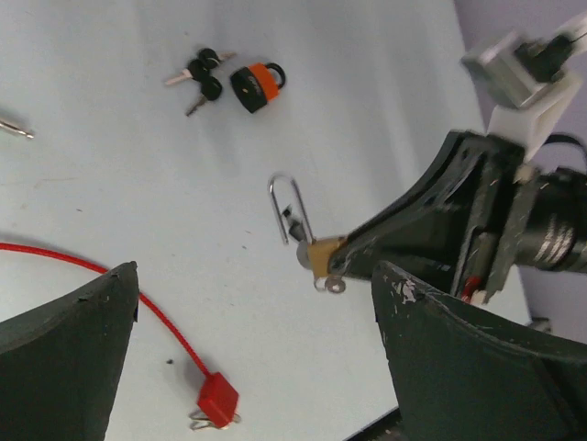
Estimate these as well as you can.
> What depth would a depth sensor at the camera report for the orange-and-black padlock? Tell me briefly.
Estimated at 40.9 centimeters.
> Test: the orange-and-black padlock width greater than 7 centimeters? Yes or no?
No.
